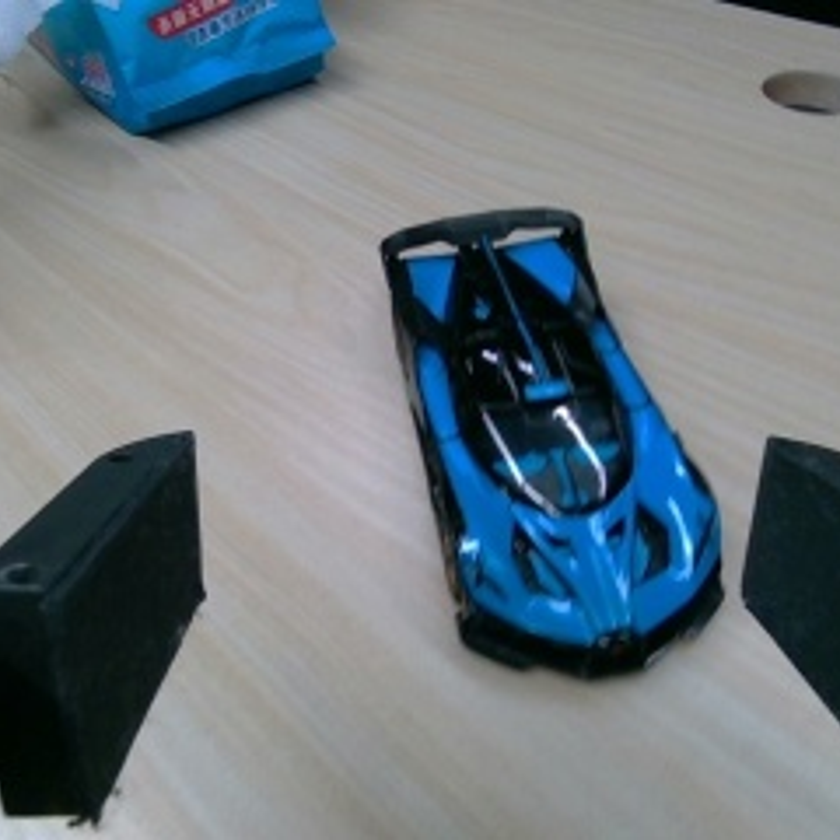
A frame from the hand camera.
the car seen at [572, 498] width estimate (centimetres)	6.4
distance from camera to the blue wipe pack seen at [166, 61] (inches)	14.1
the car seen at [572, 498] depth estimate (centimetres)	18.8
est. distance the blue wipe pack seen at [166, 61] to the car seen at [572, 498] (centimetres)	29.7
